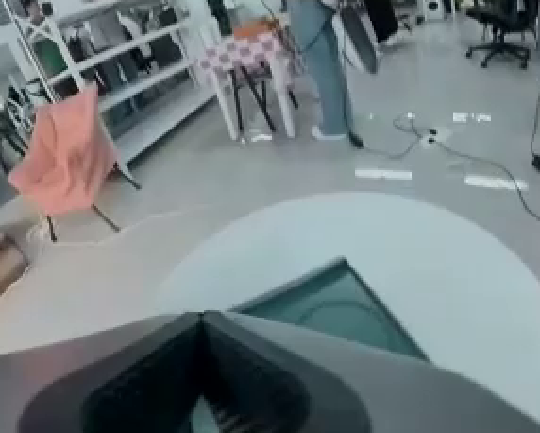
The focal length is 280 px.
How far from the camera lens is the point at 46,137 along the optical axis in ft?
5.319

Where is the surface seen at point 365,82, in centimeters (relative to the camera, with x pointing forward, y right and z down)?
(252.2, 94.9, -123.1)

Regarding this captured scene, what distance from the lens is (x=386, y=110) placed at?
2006mm

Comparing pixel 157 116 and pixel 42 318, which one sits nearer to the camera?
pixel 42 318

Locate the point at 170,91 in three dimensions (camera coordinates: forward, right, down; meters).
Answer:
(3.403, -1.298, -1.679)

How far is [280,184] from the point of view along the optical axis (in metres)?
1.670

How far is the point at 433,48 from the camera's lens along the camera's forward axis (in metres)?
2.848

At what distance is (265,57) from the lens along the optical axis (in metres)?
1.650

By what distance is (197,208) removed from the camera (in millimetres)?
1690

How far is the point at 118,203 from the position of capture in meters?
1.954

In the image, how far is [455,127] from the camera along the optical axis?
1.637m

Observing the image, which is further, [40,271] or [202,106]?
[202,106]

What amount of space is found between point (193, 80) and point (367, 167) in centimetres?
278.1

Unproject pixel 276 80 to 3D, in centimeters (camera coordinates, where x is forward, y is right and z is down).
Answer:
(172.9, 6.9, -87.6)

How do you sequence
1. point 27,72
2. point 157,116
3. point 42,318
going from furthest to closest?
point 27,72, point 157,116, point 42,318

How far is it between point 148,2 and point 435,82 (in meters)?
3.094

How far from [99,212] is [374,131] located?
2.046 m

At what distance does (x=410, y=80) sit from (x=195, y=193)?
2.121m

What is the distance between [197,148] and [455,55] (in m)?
2.812

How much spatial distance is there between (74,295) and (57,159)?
103.2 cm

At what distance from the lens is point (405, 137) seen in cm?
170.5

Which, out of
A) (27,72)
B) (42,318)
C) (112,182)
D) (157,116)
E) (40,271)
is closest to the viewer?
(42,318)

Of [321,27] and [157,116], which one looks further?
[157,116]
